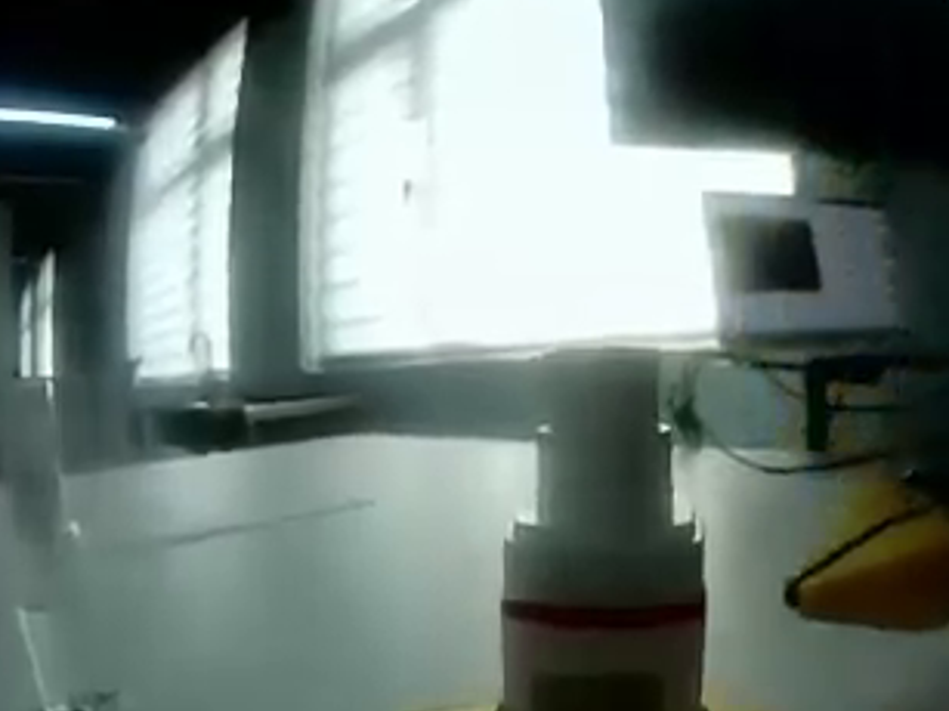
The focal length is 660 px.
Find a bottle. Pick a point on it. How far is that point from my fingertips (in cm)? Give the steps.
Where the fingertips would meet: at (558, 683), depth ≈ 12.4 cm
Bottle: at (604, 561), depth ≈ 8.4 cm
Ahead = object depth − fingertip depth = 8.4 − 12.4 = -4.0 cm
Right of the fingertips ≈ 0.7 cm
Down from the fingertips ≈ -3.3 cm
Straight-line distance = √(ahead² + right² + down²) = √((-4.0)² + 0.7² + (-3.3)²) = 5.2 cm
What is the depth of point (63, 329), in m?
3.78
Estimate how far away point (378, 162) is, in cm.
197.6
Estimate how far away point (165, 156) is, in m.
3.06
